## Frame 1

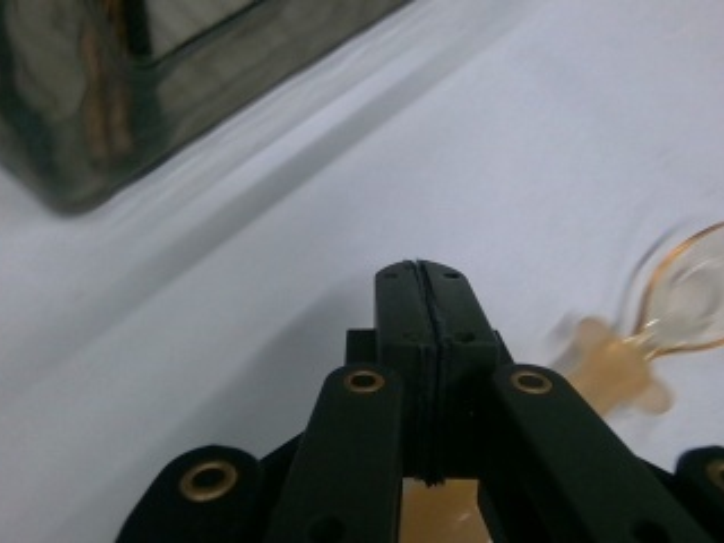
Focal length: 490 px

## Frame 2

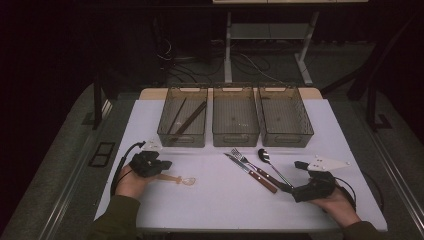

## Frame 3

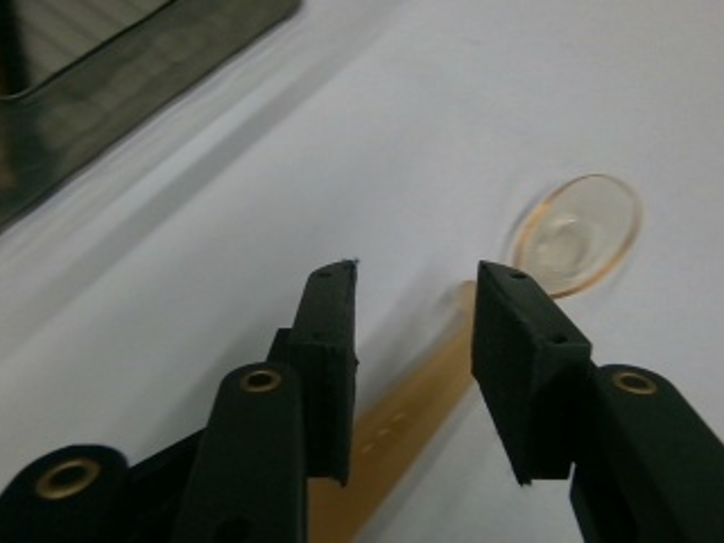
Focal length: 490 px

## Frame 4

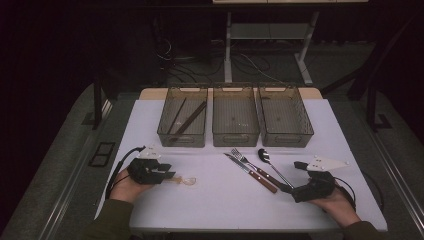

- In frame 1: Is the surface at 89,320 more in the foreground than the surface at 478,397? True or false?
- False
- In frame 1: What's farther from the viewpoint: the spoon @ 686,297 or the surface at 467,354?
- The spoon @ 686,297
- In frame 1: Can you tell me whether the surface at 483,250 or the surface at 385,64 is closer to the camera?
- The surface at 483,250
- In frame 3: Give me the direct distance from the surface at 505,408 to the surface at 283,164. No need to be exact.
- 110 mm
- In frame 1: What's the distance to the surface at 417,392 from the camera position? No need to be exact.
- 79 mm
